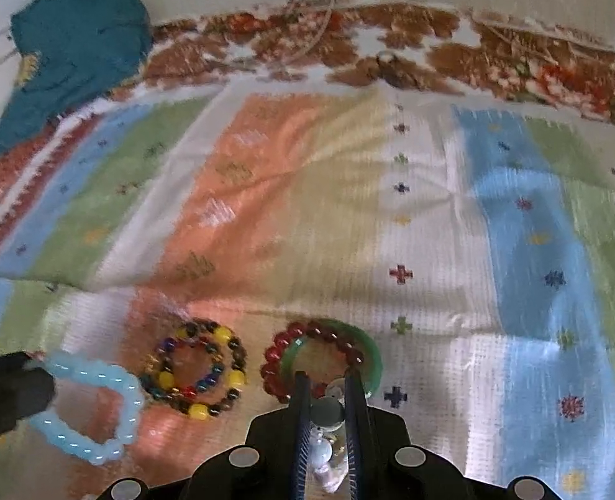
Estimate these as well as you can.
Q1. Identify the one closer to the camera: the surface at (597, 71) or the surface at (163, 331).
A1. the surface at (163, 331)

Q2. Work out which of the surface at (555, 61) and the surface at (553, 478) is closer to the camera.
A2. the surface at (553, 478)

Q3. From the surface at (522, 28), how far is the surface at (555, 61)?
A3. about 12.2 centimeters

Q4. What's farther from the viewpoint: the surface at (522, 28) or the surface at (237, 138)?
A4. the surface at (522, 28)

